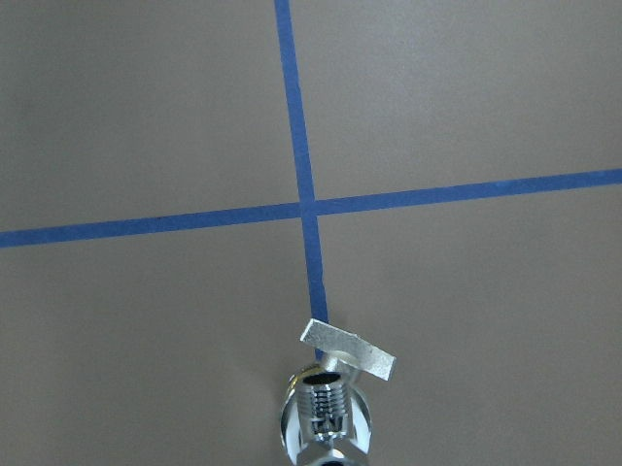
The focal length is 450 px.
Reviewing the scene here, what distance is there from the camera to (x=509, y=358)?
0.27 m

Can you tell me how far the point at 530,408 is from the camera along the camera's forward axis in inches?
10.64

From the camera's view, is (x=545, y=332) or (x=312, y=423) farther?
(x=545, y=332)

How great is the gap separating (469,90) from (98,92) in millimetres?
247

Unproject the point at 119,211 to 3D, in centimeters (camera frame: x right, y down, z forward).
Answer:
(-12.2, -1.3, 28.5)

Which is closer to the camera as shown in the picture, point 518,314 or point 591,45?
point 518,314

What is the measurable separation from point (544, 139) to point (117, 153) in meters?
0.28

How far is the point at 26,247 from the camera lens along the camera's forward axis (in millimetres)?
281

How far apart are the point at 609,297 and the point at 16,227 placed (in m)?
0.38

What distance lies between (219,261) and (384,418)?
138 mm

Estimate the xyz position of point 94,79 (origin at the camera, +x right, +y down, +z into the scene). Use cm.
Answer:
(-14.4, -10.1, 29.7)

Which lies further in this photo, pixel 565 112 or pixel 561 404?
pixel 565 112

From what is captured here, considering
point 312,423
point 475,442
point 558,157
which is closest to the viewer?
point 312,423

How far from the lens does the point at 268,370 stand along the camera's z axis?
0.891ft

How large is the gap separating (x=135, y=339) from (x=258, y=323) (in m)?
0.07

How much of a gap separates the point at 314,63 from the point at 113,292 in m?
0.20

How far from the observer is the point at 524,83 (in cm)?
30.1

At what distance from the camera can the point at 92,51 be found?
30.0 centimetres

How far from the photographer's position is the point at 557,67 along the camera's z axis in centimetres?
30.3

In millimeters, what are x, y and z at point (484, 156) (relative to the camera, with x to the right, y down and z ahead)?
(113, -49, 293)

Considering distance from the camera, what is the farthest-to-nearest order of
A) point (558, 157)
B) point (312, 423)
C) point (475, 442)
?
point (558, 157), point (475, 442), point (312, 423)

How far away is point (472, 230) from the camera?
286mm

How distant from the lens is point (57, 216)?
0.930ft
